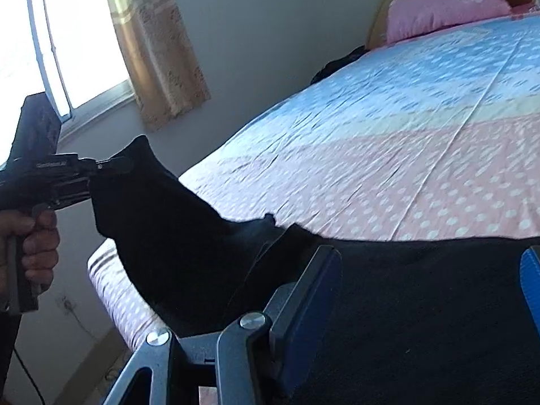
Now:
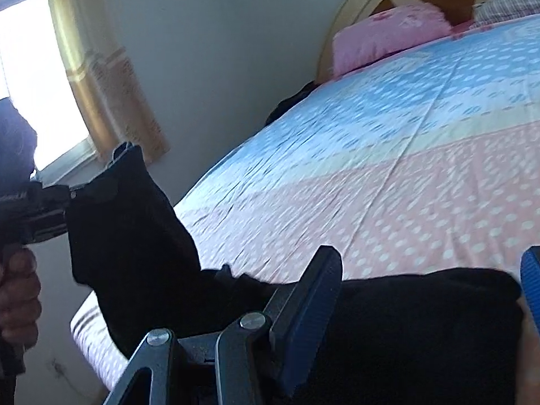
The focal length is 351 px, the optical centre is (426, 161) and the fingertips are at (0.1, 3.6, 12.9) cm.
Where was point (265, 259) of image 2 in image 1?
[313, 212]
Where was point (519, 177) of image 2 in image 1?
out of view
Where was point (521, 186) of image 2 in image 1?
out of view
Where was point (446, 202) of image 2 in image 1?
[518, 172]
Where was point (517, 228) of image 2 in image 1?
out of view
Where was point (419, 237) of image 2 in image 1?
[491, 204]
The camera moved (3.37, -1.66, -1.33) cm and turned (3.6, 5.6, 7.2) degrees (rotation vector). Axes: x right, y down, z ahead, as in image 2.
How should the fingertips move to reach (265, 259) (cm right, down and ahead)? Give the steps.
Match in image 1: (313, 212)
Lens distortion: too large to triangulate
Depth by eye ≈ 32.7 cm
Right of the camera ≈ -16.8 cm
Down from the camera ≈ 10.2 cm
From the fingertips = (right, down, depth) - fingertips = (-16.8, 10.2, 32.7) - (0.1, 3.6, 12.9) = (-16.9, 6.6, 19.8) cm
Would the fingertips close on that exact spot? no
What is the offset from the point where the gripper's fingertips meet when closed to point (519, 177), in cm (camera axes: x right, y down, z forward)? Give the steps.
Match in image 1: out of view, so can't triangulate
Depth by eye ≈ 30.0 cm
Right of the camera ≈ 8.2 cm
Down from the camera ≈ 1.4 cm
From the fingertips = (right, down, depth) - fingertips = (8.2, 1.4, 30.0) - (0.1, 3.6, 12.9) = (8.1, -2.2, 17.1) cm
Would the fingertips close on that exact spot? no
